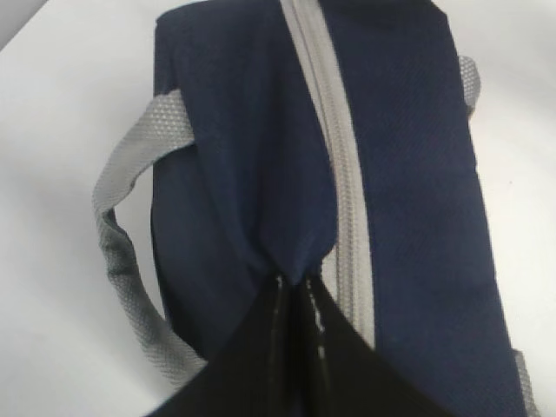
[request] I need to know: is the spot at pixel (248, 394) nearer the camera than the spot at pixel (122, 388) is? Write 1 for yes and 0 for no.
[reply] 1
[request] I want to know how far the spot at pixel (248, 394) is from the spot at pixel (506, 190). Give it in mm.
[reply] 409mm or so.
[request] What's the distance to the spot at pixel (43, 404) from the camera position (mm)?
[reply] The depth is 359mm.
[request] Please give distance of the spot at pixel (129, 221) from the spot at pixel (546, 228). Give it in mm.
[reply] Roughly 383mm in a straight line.
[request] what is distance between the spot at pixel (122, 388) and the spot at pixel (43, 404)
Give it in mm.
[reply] Best guess: 67mm.
